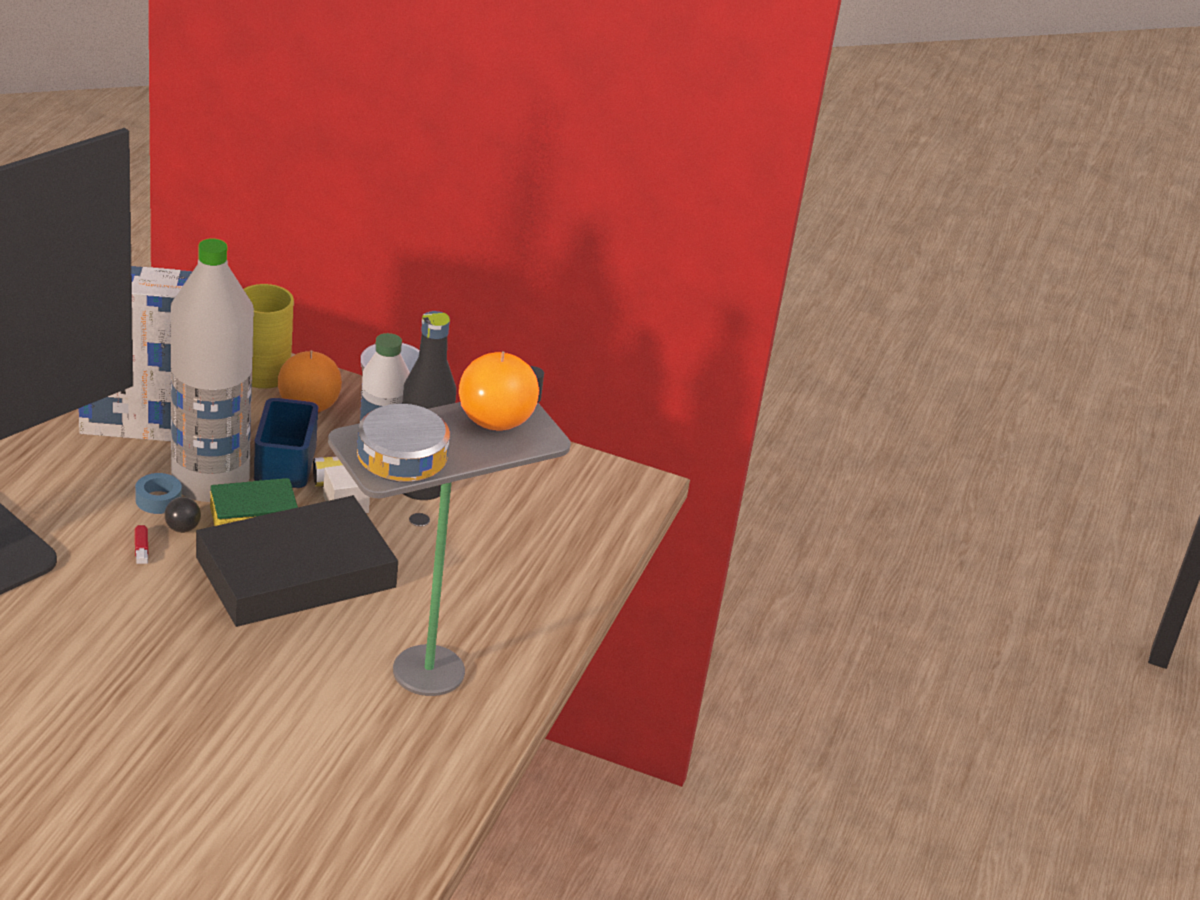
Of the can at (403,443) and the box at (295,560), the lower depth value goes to the can.
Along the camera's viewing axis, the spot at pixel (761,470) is three hundred eighty-eight centimetres out.
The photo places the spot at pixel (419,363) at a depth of two hundred thirty-three centimetres.
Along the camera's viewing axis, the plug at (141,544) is two hundred twenty-seven centimetres out.
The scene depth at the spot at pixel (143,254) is four hundred twenty-three centimetres.
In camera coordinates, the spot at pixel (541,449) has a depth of two hundred one centimetres.
